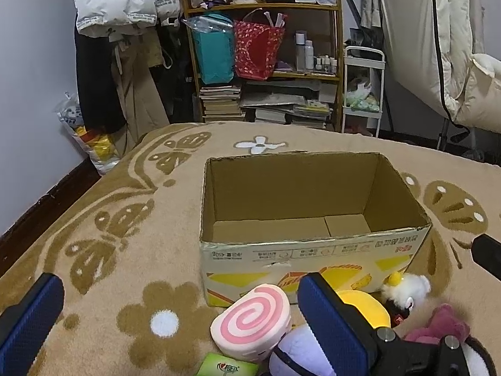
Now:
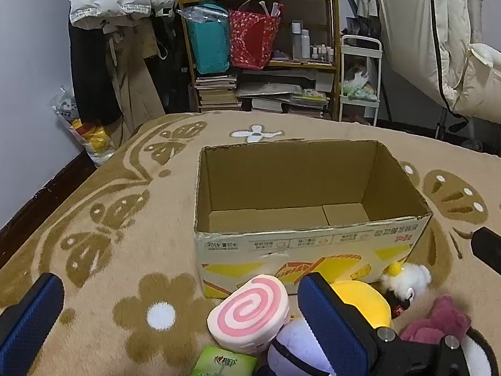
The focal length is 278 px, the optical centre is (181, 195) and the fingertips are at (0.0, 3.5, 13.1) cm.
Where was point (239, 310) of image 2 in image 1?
[242, 319]
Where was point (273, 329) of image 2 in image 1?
[275, 337]
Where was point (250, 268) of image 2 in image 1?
[254, 277]
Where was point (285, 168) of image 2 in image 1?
[288, 180]
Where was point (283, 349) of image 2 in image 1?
[285, 357]
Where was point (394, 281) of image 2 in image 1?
[394, 291]
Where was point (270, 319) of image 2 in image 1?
[272, 327]
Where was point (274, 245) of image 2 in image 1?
[277, 256]
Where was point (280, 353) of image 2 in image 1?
[281, 360]
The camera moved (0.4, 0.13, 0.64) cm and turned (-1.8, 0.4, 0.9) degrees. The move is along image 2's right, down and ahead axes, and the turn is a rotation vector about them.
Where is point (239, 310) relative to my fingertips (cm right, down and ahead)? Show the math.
Match in image 1: (242, 319)
Lens distortion: too large to triangulate
Depth: about 23.1 cm
Right of the camera: about 5.3 cm
Down from the camera: about 10.4 cm
From the fingertips = (right, down, depth) - fingertips = (5.3, 10.4, 23.1) - (0.0, 3.5, 13.1) = (5.3, 6.9, 10.0) cm
Would closing now pinch that exact spot? no
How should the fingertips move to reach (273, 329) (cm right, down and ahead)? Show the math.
Match in image 1: (275, 337)
Lens distortion: too large to triangulate
Depth: about 21.1 cm
Right of the camera: about 8.0 cm
Down from the camera: about 11.6 cm
From the fingertips = (right, down, depth) - fingertips = (8.0, 11.6, 21.1) - (0.0, 3.5, 13.1) = (8.0, 8.1, 8.0) cm
Would closing now pinch that exact spot? no
